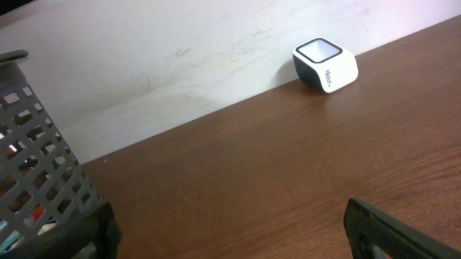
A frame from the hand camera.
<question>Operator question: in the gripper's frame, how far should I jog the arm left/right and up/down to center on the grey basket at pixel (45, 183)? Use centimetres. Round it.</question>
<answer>Left by 22 cm; down by 11 cm.</answer>
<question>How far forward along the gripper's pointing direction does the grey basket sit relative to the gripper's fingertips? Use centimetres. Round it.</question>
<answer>15 cm.</answer>
